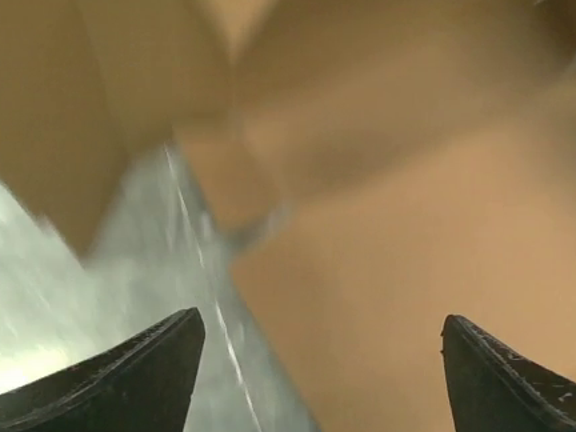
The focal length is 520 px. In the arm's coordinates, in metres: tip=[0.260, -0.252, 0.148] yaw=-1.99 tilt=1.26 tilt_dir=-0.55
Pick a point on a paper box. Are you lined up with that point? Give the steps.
Paper box: pixel (478, 247)
Spot straight below the gripper: (227, 378)
Error right in the image ≈ 0.155 m
Error up in the image ≈ 0.093 m
Image right, in the arm's axes = (cos(yaw), sin(yaw)) = (cos(-1.99), sin(-1.99)) = (-0.407, -0.913)
Image up, in the arm's axes = (-sin(yaw), cos(yaw)) = (0.913, -0.407)
Move = error right * image right + error up * image up = 0.155 * (-0.407, -0.913) + 0.093 * (0.913, -0.407) = (0.022, -0.179) m
Target = tip + move = (0.260, -0.252) + (0.022, -0.179) = (0.282, -0.431) m
Length of the move = sqrt(0.022^2 + (-0.179)^2) = 0.180 m
Lined up (within 0.02 m)? 0.180 >= 0.02, so no
